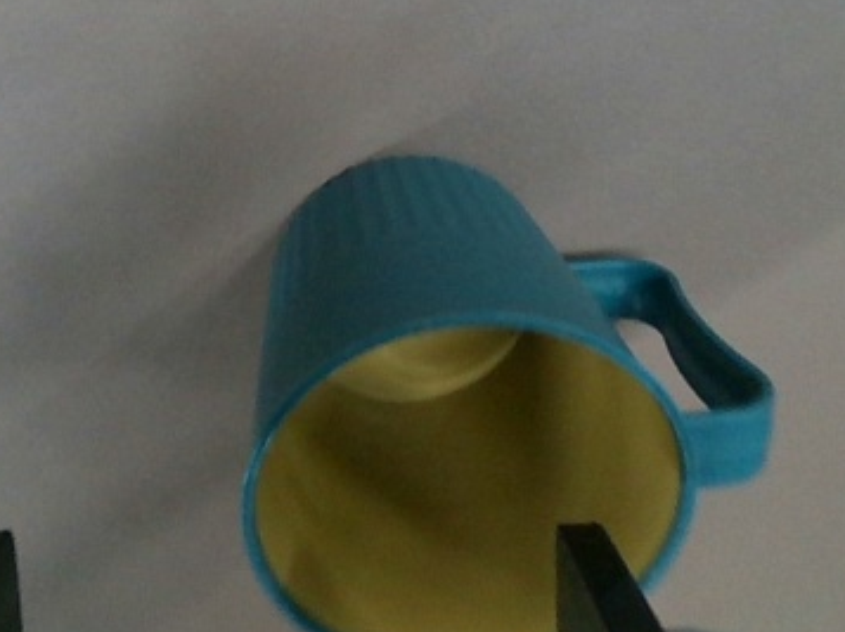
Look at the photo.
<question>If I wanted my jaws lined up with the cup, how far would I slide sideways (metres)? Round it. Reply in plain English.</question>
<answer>0.04 m right or so.</answer>
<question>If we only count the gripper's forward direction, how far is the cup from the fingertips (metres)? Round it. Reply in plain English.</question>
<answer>I'd say 0.10 m.</answer>
